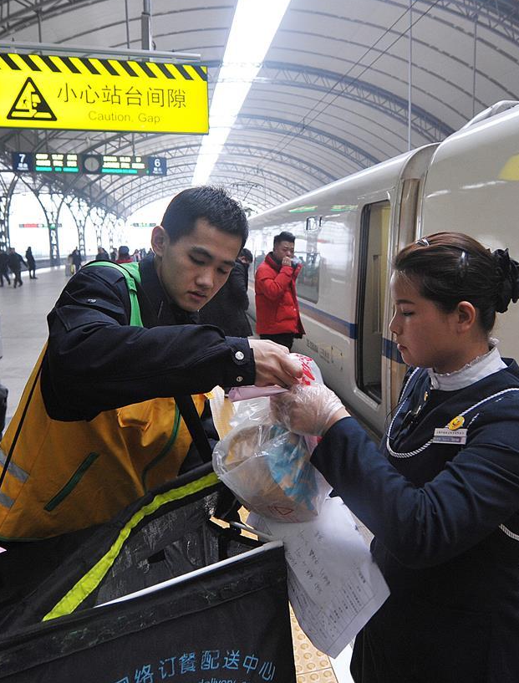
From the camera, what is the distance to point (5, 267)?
20.3 metres

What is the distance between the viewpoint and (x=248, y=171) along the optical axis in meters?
40.9

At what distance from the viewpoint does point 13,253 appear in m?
20.3

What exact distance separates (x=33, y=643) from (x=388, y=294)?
11.6 ft

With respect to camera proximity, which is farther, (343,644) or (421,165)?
(421,165)

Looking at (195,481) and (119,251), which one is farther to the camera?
(119,251)

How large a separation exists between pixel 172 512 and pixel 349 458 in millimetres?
390

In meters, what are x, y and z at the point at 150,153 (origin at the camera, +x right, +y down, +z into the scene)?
(-6.05, -10.39, 32.46)

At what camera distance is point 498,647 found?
117 cm

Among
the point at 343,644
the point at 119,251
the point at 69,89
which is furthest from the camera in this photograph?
the point at 119,251

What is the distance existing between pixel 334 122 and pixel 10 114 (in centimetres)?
2139

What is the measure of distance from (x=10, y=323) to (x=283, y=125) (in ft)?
70.1

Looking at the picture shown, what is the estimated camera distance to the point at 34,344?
853 cm

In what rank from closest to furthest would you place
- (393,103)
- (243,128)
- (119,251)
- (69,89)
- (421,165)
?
(421,165) < (69,89) < (119,251) < (393,103) < (243,128)

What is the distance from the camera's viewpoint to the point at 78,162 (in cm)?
1235

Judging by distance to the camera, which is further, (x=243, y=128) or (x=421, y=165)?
(x=243, y=128)

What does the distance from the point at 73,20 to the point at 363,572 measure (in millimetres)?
16483

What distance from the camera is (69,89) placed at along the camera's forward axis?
602 centimetres

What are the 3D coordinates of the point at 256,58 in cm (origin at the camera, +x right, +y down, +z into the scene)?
(-8, -949, 1974)

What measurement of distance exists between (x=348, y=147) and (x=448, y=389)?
27.6 metres

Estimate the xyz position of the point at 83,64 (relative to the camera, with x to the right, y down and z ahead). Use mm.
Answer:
(-1794, -2829, 6034)

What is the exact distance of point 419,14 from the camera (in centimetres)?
1454

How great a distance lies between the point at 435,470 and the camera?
1.20 meters
